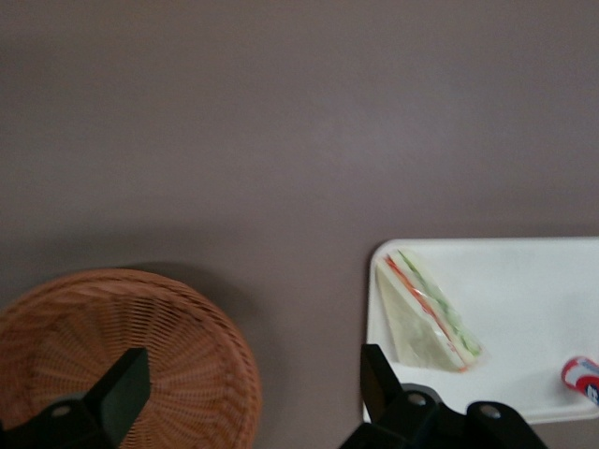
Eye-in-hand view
In this photo, of pixel [47, 416] and pixel [397, 191], the more distant one is pixel [397, 191].
In this image, the depth of pixel [268, 253] is roughly 17 in.
Measured point to point, pixel [47, 416] and pixel [32, 295] are 12 in apart.
The straight-line distance between pixel [255, 41] and pixel [268, 253] is 9 in.
The z-distance from the camera to pixel [32, 295] is 14 in.
Relative to the camera, pixel [144, 237] sits at a depth of 16 in.
